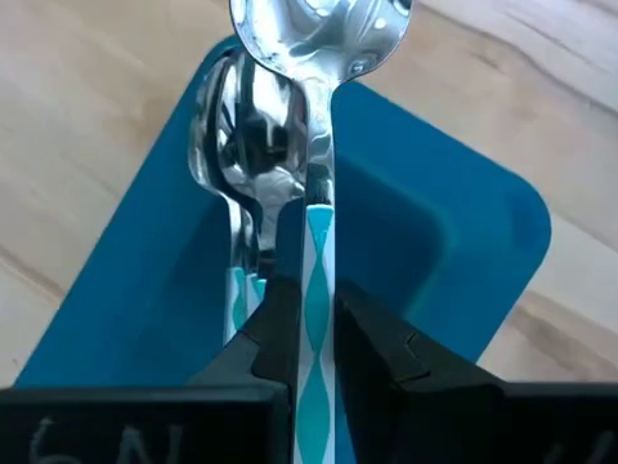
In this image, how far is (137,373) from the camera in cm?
19.9

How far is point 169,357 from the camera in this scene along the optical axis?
0.653ft

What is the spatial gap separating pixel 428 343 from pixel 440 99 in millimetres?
160

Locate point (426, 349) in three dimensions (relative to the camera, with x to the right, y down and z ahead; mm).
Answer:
(19, 19, 69)

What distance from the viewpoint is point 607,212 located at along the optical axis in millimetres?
200

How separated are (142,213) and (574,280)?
0.20 meters

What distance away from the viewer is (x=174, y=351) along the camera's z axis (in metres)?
0.20

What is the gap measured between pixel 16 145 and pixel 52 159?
2.2cm

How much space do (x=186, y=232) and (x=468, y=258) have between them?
0.13 metres

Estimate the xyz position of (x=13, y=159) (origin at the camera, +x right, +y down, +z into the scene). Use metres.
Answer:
(-0.153, -0.038, 0.206)

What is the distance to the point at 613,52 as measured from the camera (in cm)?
20.2

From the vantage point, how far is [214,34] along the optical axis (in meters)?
0.21

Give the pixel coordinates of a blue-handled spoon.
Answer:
[313,193]

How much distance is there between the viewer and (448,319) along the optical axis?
19.6 centimetres

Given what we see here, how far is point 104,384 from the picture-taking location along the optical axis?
19.4cm
